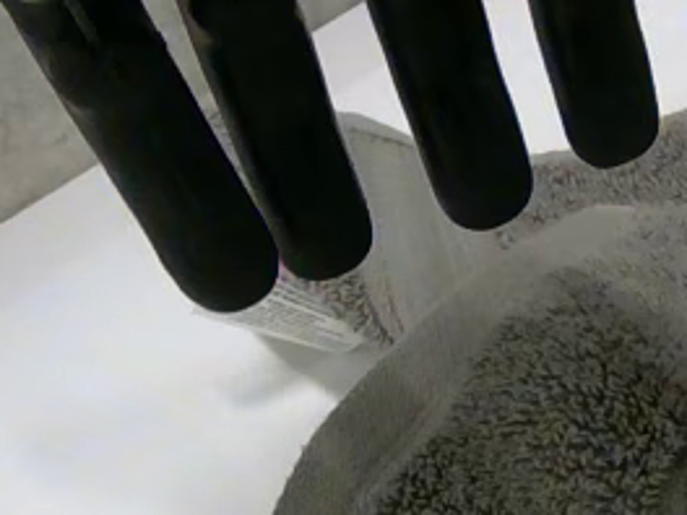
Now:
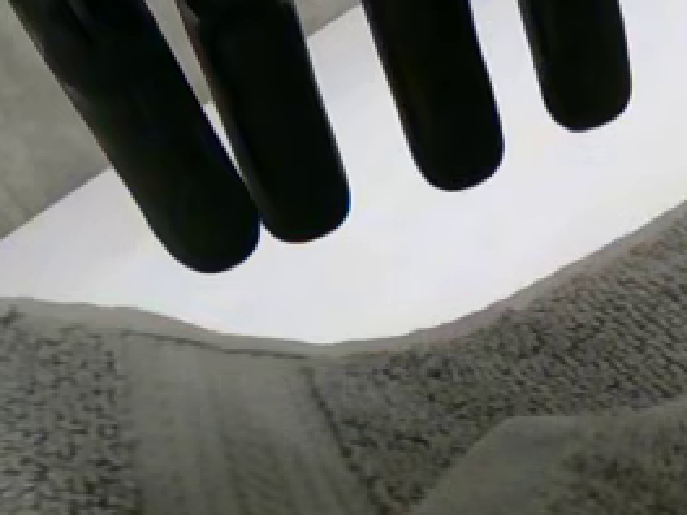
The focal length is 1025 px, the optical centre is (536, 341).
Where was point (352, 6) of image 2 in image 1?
out of view
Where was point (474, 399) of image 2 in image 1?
[581, 198]
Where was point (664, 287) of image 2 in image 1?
out of view
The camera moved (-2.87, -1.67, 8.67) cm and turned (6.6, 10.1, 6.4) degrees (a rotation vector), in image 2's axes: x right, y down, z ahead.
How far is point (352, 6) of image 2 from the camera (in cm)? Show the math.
Same point in image 1: out of view, so can't triangulate
Estimated depth ≈ 67.3 cm
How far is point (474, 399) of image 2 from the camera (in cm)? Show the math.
Same point in image 1: (581, 198)
Lens distortion: small
Corrected for the turn = (581, 198) rotated by (-6.6, -10.1, -6.4) degrees = (390, 322)
Shift in x = 390 − 474 = -84 px
Pixels from centre = 390 − 536 = -146 px
Depth = (focal length × move right − pixels from centre × move ahead) ÷ shift = (1025 × (-2.87) − (-146) × 8.67) ÷ (-84) = (-2941.75 − (-1265.82)) ÷ (-84) = -1675.93 ÷ (-84) = 20.0 cm
